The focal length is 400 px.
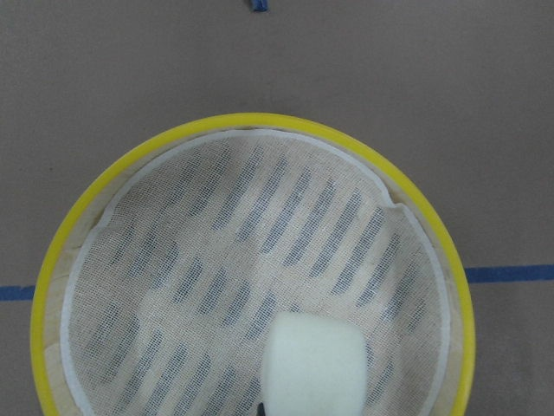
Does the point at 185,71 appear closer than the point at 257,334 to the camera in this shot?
No

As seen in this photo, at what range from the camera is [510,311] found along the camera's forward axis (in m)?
0.250

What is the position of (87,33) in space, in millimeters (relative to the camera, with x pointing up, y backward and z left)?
(117, -265, 125)

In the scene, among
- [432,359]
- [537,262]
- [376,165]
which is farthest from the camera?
[537,262]

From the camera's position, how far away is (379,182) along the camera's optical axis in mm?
216

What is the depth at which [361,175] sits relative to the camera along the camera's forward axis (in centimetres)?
22.1

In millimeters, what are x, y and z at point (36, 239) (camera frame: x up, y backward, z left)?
(-20, -267, 160)

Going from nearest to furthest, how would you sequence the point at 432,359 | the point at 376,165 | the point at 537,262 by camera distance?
the point at 376,165
the point at 432,359
the point at 537,262

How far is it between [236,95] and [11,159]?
0.514ft

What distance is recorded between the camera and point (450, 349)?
210 millimetres

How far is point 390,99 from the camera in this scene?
255mm

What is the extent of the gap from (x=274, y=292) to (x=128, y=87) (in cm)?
16.3

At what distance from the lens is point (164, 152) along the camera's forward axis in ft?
0.709

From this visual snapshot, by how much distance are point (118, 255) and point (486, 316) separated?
22.8 centimetres

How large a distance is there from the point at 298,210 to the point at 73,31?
0.192 metres

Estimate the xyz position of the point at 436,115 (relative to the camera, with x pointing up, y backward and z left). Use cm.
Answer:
(5.9, -25.3, -10.1)

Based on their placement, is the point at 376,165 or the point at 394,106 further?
the point at 394,106

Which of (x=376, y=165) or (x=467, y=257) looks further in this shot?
(x=467, y=257)

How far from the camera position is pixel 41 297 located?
0.662 feet

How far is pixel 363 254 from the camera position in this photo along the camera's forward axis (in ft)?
0.759

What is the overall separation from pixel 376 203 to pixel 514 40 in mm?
139

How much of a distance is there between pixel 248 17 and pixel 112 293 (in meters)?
0.192

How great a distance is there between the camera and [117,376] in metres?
0.234
